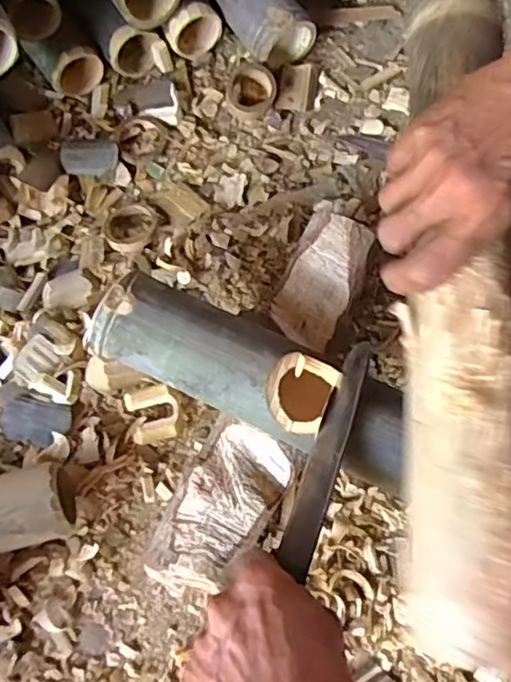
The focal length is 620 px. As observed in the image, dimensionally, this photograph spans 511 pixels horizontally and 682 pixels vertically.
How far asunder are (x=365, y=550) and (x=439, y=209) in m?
0.303

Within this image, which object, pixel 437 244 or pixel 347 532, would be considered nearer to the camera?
pixel 437 244

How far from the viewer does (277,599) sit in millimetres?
371

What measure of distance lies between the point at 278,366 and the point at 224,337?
45 millimetres

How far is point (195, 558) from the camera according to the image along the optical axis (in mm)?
478

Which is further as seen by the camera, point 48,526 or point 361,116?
point 361,116

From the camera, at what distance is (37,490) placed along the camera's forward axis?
48.9 cm

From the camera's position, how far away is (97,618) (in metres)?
0.522

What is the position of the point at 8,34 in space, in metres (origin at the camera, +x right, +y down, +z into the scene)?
(-0.224, -0.279, 0.535)

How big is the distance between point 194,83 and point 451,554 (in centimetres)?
55.6

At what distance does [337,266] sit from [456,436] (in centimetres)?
24.3

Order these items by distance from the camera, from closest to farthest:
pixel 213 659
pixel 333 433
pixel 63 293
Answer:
1. pixel 213 659
2. pixel 333 433
3. pixel 63 293

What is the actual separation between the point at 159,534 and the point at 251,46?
48.0 cm

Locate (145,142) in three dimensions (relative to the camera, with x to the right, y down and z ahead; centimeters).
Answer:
(-11.8, -21.3, 64.1)

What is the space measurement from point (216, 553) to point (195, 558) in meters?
0.016

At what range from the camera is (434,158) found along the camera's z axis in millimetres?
339

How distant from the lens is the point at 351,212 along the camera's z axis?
1.980 feet

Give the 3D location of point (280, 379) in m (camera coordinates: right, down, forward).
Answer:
(0.019, 0.027, 0.461)

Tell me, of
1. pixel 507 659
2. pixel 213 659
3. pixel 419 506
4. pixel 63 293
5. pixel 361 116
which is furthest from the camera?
pixel 361 116

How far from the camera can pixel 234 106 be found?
64.4 cm

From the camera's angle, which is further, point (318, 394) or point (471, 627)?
point (318, 394)

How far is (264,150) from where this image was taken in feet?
2.078

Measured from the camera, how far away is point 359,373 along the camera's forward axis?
443mm
